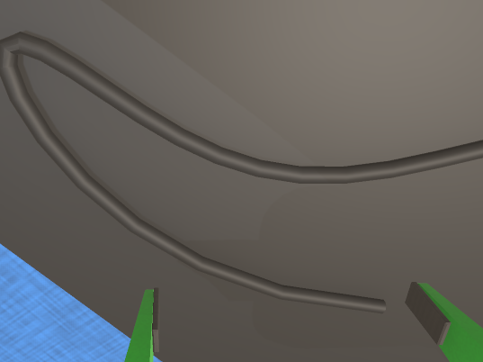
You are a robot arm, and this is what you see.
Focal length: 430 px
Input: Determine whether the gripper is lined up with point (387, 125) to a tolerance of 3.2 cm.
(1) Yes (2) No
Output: 2
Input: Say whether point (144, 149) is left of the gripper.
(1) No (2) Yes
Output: 2
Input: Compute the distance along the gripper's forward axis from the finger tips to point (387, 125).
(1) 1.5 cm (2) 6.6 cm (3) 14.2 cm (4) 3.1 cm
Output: 4
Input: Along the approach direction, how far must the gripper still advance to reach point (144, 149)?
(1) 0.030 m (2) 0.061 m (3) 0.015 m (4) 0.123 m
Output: 1
